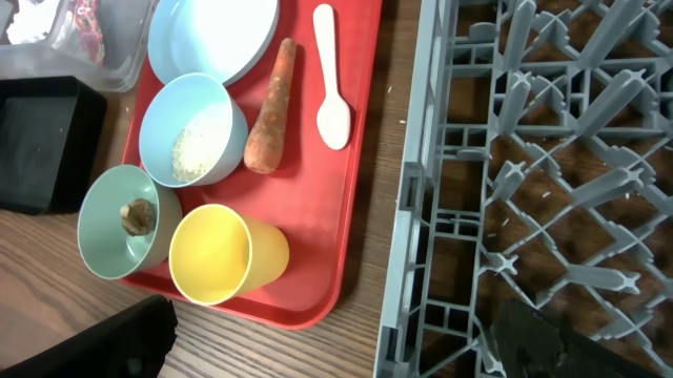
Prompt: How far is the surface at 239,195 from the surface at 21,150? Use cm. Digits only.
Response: 40.7

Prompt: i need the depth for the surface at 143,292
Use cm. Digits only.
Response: 38.5

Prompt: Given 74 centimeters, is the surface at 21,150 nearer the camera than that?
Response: yes

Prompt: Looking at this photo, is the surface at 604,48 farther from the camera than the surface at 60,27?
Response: no

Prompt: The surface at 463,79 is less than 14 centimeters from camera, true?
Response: no

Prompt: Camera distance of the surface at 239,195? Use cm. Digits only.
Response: 35.8

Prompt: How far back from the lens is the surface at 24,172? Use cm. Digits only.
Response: 49.8

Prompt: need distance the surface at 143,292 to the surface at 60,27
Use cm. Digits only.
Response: 30.1

